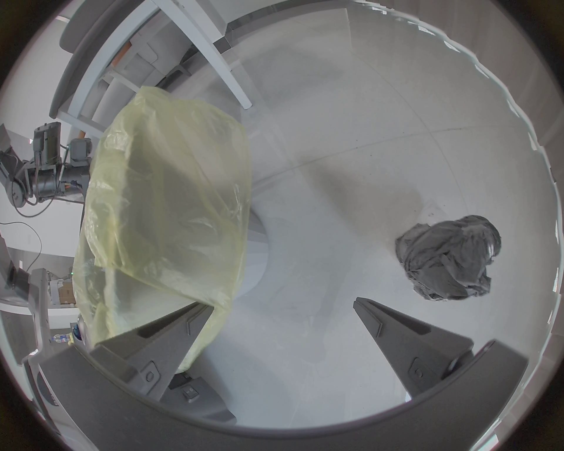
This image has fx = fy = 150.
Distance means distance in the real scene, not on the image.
Going straight from point column 363, row 154 to point column 291, row 238 covers 21 cm.
Going straight from point column 344, row 250 to point column 360, row 208 covers 7 cm.
Going straight from point column 411, row 310 to point column 342, row 117 covers 39 cm.
The z-distance from the camera to point column 344, row 250 is 24 cm.
The estimated depth of point column 342, row 117 from the camera is 27 cm.
